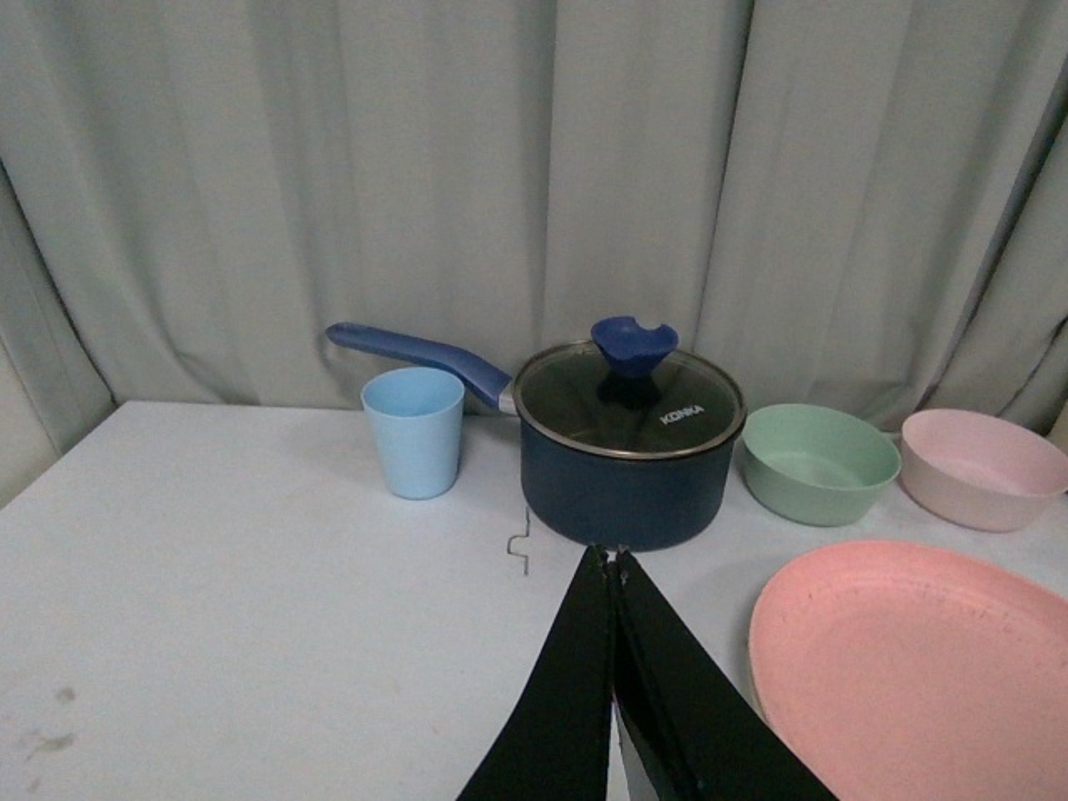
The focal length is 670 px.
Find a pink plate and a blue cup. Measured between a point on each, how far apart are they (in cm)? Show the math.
Pink plate: at (910, 663), depth ≈ 39.6 cm
Blue cup: at (424, 471), depth ≈ 51.1 cm
Gap in the image plane ≈ 32.7 cm
Depth gap = 51.1 - 39.6 = 11.5 cm
Straight-line distance = sqrt(gap in the image plane^2 + depth gap^2) = sqrt(32.7^2 + 11.5^2) = 34.7 cm
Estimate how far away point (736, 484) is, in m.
0.554
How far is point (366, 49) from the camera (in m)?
0.441
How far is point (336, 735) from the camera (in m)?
0.358
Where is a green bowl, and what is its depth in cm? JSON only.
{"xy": [818, 466], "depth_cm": 57.4}
